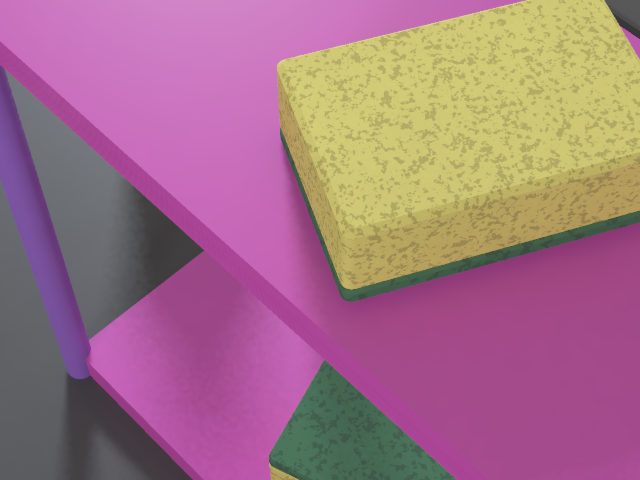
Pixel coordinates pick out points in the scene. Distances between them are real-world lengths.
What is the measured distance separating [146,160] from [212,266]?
0.26 meters

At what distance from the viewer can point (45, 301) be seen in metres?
0.60

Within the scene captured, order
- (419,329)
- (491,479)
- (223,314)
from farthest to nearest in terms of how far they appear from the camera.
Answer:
(223,314) → (419,329) → (491,479)

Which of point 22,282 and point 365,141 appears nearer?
point 365,141

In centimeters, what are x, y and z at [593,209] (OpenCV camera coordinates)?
(7.9, -0.9, 38.3)

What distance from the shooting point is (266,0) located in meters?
0.45

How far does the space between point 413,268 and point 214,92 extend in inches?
3.80

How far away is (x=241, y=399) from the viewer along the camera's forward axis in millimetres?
634

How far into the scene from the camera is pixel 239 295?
26.20 inches

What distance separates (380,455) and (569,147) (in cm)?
25.0

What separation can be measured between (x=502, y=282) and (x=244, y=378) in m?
0.27

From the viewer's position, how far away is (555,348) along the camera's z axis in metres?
0.38

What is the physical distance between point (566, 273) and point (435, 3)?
0.371 feet

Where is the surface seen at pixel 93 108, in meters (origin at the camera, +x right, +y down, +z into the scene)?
(-0.072, -0.042, 0.426)

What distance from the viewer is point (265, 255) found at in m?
0.39

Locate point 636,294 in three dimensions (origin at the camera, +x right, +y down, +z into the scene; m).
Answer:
(0.092, 0.016, 0.386)

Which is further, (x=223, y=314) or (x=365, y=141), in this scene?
(x=223, y=314)

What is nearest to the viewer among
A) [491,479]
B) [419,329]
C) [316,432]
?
[491,479]

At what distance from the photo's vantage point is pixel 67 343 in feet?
2.06

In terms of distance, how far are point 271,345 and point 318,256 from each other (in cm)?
26.1

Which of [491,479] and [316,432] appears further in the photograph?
[316,432]

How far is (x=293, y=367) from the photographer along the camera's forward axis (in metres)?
0.64

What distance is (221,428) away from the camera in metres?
0.62
